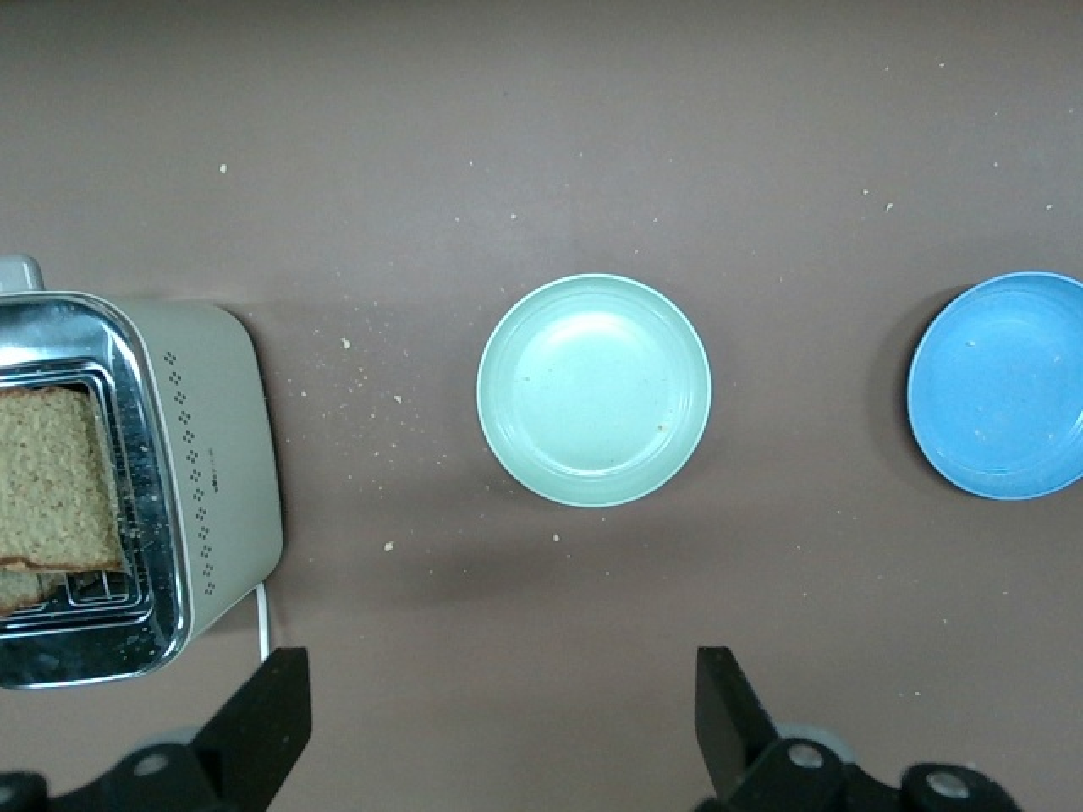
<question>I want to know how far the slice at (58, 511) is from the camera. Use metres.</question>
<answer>0.386 metres.</answer>
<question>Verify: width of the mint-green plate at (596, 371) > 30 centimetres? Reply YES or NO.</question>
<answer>NO.</answer>
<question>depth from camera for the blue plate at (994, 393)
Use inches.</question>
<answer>22.6 inches.</answer>
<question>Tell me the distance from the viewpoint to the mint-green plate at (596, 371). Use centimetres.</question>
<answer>57.0 centimetres.</answer>
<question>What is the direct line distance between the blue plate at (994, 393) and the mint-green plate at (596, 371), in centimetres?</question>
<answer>35.2 centimetres.</answer>
